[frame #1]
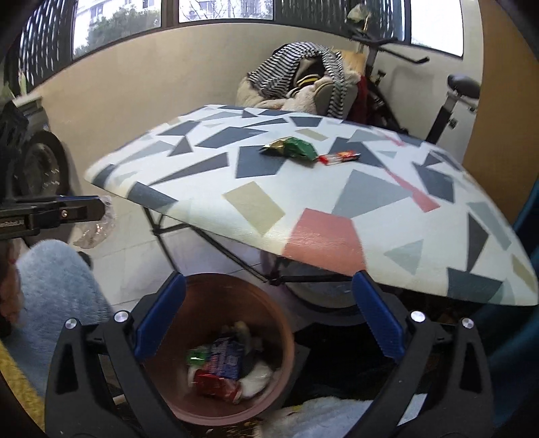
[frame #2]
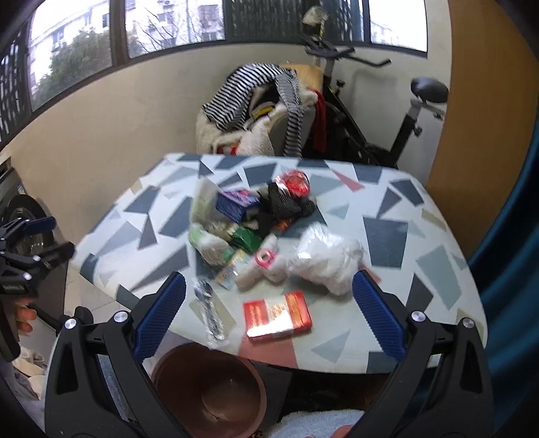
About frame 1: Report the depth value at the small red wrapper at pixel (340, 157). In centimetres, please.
~34.6 centimetres
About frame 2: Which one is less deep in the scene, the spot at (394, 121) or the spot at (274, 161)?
the spot at (274, 161)
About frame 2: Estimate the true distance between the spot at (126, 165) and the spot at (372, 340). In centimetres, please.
~137.8 centimetres
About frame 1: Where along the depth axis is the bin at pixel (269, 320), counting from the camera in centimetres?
~33.6 centimetres
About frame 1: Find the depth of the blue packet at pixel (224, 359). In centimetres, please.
~34.4 centimetres
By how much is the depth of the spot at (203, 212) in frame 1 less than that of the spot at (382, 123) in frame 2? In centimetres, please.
84.5 centimetres
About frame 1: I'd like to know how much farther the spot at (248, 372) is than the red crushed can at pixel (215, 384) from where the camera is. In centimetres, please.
~5.8 centimetres
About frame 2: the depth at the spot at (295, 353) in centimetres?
~23.5 centimetres
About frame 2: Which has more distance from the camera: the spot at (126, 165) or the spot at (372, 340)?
the spot at (126, 165)
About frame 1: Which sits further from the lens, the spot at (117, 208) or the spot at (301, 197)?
the spot at (117, 208)
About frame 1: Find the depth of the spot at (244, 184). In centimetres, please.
~29.1 centimetres
